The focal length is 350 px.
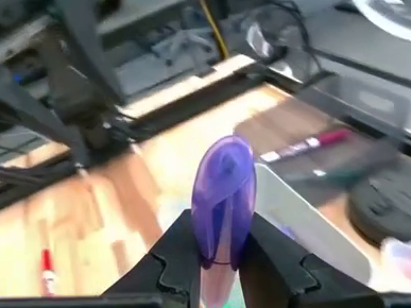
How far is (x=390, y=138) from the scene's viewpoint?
43.8 cm

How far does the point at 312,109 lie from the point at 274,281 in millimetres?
510

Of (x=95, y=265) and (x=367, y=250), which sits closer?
(x=367, y=250)

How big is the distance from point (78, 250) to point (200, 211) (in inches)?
17.99

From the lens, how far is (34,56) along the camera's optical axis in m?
0.236

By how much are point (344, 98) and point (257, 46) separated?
158.9cm

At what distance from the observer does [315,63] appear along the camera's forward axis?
2.379 meters

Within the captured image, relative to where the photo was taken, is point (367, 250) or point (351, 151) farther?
point (351, 151)

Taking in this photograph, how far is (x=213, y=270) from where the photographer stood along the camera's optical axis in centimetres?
9.1

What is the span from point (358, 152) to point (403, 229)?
0.163m

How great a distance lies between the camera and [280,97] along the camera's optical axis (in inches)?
26.50

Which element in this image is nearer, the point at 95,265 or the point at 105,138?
the point at 95,265

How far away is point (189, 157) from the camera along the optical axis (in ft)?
1.940

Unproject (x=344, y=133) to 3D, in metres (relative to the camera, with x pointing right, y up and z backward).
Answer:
(0.207, 0.031, -0.527)

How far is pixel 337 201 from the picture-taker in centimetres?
43.8

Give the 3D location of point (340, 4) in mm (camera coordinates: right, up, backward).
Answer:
(1318, 1465, -3476)

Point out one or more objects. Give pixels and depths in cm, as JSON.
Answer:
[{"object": "purple marker", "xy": [224, 200], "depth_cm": 8.0}]

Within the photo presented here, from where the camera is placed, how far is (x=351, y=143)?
512mm
